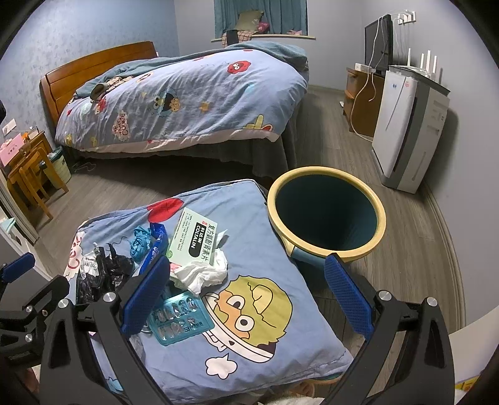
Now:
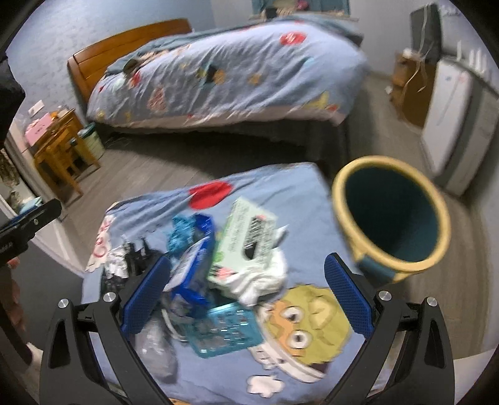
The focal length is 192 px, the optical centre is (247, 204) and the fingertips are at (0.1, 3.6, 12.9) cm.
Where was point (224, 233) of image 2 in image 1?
[173, 236]
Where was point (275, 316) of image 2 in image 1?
[221, 304]
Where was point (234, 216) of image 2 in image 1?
[181, 223]
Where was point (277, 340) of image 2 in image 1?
[225, 324]
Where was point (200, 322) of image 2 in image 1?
[159, 311]
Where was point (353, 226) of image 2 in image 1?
[282, 225]
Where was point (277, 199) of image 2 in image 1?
[220, 210]
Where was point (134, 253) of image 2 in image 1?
[104, 256]
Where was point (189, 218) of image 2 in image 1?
[148, 229]
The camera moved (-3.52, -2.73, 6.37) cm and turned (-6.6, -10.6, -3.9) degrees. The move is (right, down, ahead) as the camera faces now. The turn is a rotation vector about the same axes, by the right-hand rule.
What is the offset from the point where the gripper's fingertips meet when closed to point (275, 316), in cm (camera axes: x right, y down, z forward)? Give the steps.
Same point in image 1: (221, 304)
Lens distortion: too large to triangulate
Estimated depth ~ 22.3 cm
Right of the camera ~ 3.8 cm
Down from the camera ~ 15.0 cm
Offset = (right, down, depth) - fingertips = (3.8, 15.0, 22.3) - (0.1, 3.6, 12.9) = (3.7, 11.4, 9.4) cm
Between the fingers? no
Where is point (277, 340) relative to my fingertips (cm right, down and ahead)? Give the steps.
Same point in image 1: (225, 324)
Lens distortion: too large to triangulate
Estimated depth ~ 20.0 cm
Right of the camera ~ 3.9 cm
Down from the camera ~ 17.6 cm
Offset = (right, down, depth) - fingertips = (3.9, 17.6, 20.0) - (0.1, 3.6, 12.9) = (3.8, 14.0, 7.1) cm
Between the fingers? no
